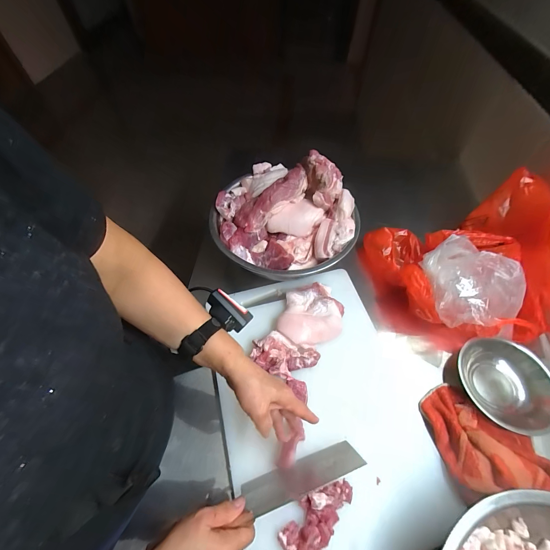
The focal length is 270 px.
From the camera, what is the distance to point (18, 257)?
177 millimetres

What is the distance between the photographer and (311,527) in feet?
1.235

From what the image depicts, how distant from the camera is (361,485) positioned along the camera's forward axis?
0.420 metres

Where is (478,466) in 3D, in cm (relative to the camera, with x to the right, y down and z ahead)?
(30.4, 28.6, 39.9)

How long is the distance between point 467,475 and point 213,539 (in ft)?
1.215

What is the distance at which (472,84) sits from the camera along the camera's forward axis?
2.853ft

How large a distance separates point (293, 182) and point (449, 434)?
55.2cm

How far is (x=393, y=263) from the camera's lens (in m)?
0.603

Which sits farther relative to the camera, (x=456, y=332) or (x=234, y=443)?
(x=456, y=332)

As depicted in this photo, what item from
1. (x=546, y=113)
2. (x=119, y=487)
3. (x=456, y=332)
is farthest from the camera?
(x=546, y=113)

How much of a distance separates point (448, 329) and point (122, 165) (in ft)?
6.199

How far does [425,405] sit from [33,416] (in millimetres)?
550

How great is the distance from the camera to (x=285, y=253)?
0.573 m

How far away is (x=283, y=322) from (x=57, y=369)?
0.394m

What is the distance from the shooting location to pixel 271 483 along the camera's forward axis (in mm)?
396

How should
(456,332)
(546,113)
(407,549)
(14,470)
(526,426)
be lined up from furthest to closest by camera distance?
1. (546,113)
2. (456,332)
3. (526,426)
4. (407,549)
5. (14,470)

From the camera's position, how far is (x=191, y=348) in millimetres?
355

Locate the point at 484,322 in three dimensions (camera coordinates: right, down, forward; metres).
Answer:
(0.355, 0.081, 0.454)

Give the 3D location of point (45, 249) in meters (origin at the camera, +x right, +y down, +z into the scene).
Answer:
(-0.169, -0.018, 0.196)

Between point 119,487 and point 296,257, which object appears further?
point 296,257

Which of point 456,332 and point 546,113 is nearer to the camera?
point 456,332

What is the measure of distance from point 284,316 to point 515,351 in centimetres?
43.5

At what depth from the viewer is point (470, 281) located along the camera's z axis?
1.457 ft
